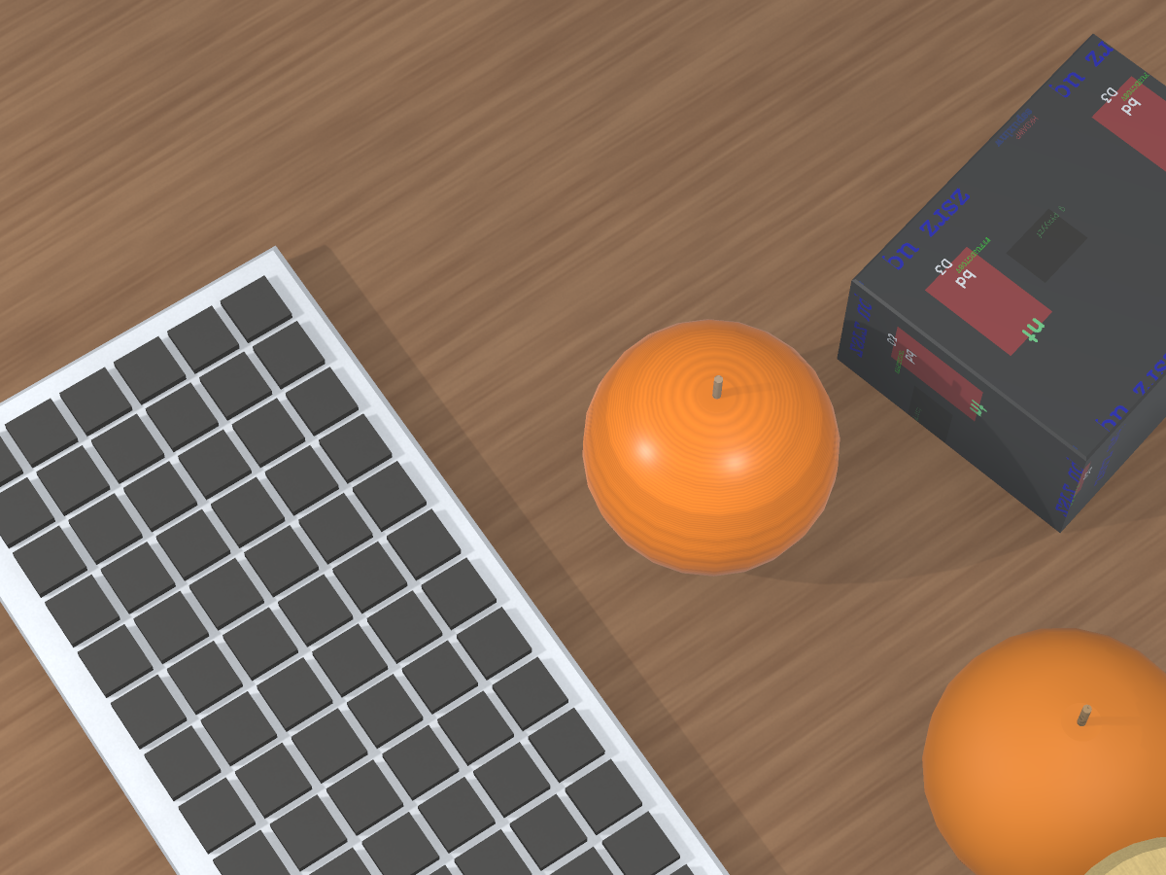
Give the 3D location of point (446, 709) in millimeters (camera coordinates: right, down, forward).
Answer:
(-40, 79, 934)

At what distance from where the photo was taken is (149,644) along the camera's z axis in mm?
941

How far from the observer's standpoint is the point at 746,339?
931 millimetres

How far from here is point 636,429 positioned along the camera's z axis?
91.9 centimetres

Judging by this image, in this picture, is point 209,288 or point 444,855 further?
point 209,288

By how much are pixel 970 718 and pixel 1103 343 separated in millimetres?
129

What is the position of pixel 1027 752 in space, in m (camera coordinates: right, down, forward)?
(0.121, 0.086, 0.872)

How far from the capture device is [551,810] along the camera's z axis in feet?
3.012

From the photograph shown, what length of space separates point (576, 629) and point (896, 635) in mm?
96

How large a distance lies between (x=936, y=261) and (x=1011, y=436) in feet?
0.186

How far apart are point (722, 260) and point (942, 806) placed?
0.208 metres

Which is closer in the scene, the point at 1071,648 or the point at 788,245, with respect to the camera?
the point at 1071,648

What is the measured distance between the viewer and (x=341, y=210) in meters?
1.021

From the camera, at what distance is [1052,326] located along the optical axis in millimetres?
946

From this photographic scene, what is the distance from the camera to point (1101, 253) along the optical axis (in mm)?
957

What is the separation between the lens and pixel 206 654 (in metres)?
0.937
